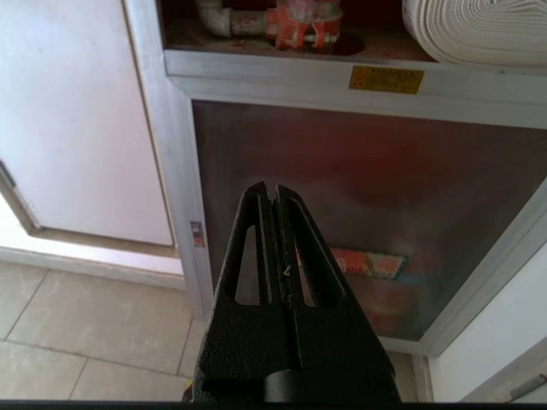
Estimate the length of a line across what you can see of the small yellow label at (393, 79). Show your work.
True size ~ 8.9 cm
Edges: (351, 76), (420, 82)
Apparent size = sqrt((420 - 351)**2 + (82 - 76)**2) = 69 px
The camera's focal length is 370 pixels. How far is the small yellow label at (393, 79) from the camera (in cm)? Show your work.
Depth = focal length * true size / apparent size = 370 * 8.9 / 69 = 47.7 cm
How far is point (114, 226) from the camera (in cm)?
119.4
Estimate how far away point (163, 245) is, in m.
1.22
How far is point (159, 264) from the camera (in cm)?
124.6
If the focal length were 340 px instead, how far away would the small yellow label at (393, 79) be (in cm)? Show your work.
Depth = focal length * true size / apparent size = 340 * 8.9 / 69 = 43.9 cm
